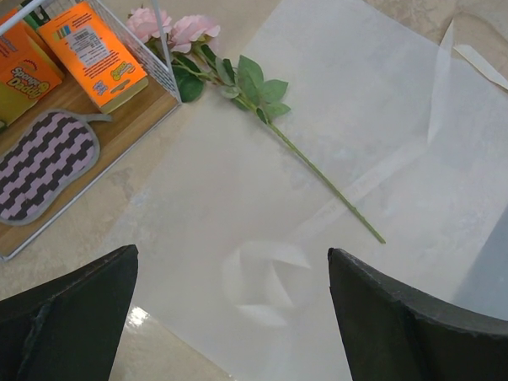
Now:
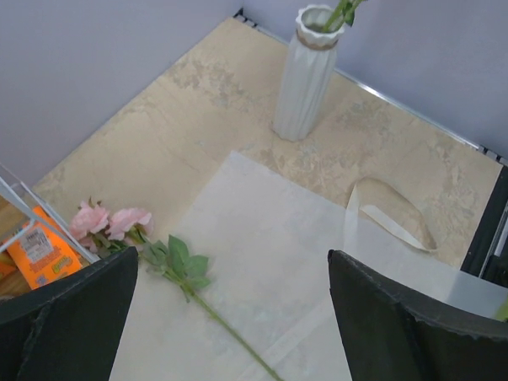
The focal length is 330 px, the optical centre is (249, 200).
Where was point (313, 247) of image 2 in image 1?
[399, 86]
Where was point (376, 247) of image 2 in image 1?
[468, 91]
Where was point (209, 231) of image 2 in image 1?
[282, 58]
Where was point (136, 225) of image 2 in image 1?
[205, 36]
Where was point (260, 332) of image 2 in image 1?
[340, 169]
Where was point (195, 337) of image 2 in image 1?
[271, 169]
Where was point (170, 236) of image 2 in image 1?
[241, 57]
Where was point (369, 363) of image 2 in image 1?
on the gripper
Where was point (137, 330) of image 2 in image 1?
[206, 159]
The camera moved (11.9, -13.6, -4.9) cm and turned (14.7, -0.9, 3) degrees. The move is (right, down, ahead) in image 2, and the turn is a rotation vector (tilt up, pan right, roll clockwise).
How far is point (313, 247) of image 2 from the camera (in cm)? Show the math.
In image 1: (399, 86)
Lens distortion: small
Corrected for the turn = (399, 86) rotated by (-14.7, 0.9, -3) degrees = (393, 167)
Parallax in x = 393 − 313 = 80 px
Pixels from centre = 393 − 249 = 144 px
Depth = (focal length × move right − pixels from centre × move ahead) / parallax = (330 × 11.9 − 144 × (-4.9)) / 80 = (3927 − (-705.6)) / 80 = 4632.6 / 80 = 57.9 cm
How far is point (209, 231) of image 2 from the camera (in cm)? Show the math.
In image 1: (282, 58)
Lens distortion: small
Corrected for the turn = (282, 58) rotated by (-14.7, 0.9, -3) degrees = (280, 149)
Parallax in y = 149 − 231 = -82 px
Pixels from centre = 149 − 200 = -51 px
Depth = (focal length × move down − pixels from centre × move ahead) / parallax = (330 × (-13.6) − (-51) × (-4.9)) / (-82) = (-4488 − 249.9) / (-82) = -4737.9 / (-82) = 57.8 cm
